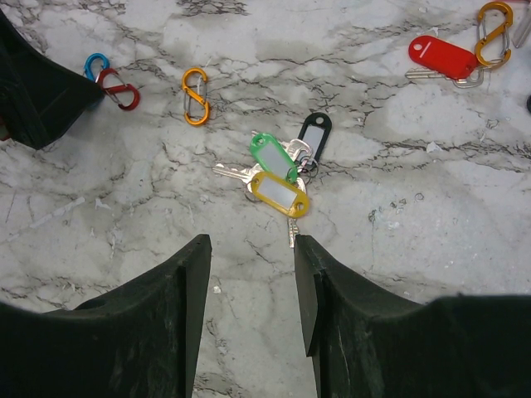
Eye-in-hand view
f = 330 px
| end effector to the orange clip at (494, 21) axial | 16.8 cm |
| end effector to the red-tagged key at (440, 56) axial | 15.0 cm |
